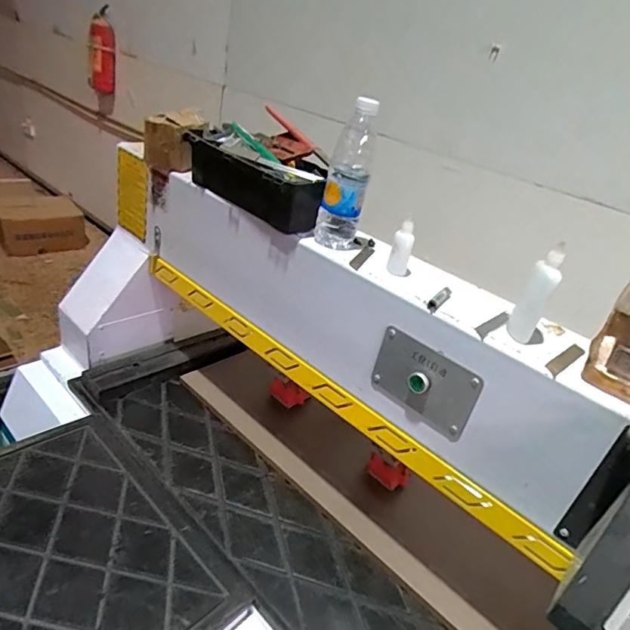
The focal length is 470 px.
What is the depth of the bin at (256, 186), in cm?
82.2
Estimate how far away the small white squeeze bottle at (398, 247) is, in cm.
69.0
